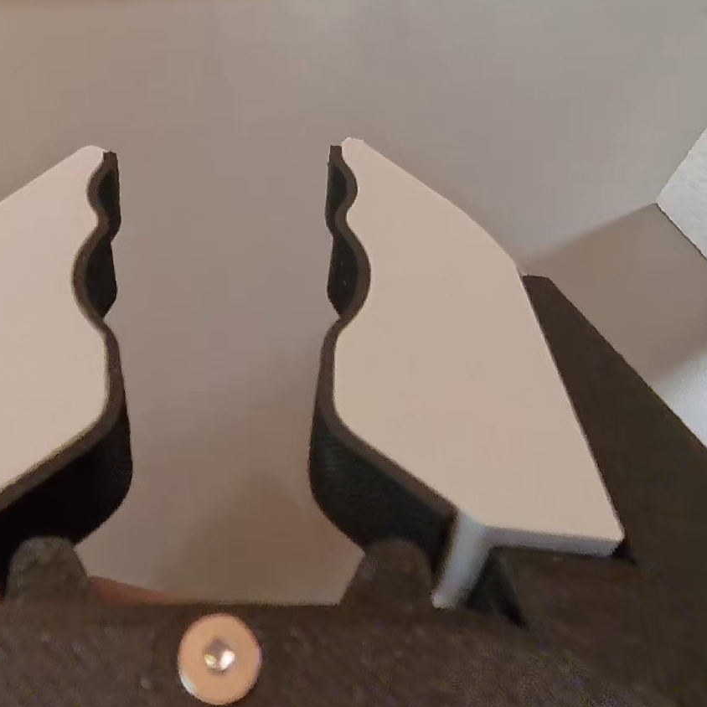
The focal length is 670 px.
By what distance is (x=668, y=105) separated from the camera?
1.207 feet

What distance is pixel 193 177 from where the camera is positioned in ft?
0.854

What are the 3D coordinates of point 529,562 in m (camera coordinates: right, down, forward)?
(0.014, 0.017, 0.069)

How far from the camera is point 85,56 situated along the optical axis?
289 millimetres

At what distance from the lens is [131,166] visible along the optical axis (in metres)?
0.255

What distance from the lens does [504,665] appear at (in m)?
0.059

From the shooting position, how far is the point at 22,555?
61mm

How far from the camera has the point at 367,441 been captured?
0.076 metres

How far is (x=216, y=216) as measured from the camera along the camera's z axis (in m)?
0.251

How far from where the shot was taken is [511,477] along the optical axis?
0.075 m
